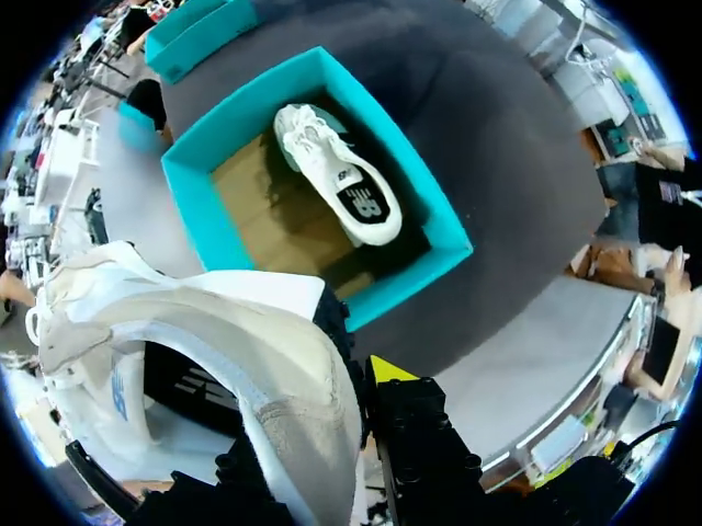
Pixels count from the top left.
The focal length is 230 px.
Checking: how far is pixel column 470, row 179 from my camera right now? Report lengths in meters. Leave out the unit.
0.375
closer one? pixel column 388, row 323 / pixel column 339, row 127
pixel column 339, row 127
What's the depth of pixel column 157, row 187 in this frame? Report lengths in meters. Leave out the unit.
0.388
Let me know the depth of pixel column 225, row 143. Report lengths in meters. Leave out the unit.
0.327
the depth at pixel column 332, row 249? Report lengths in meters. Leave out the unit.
0.389
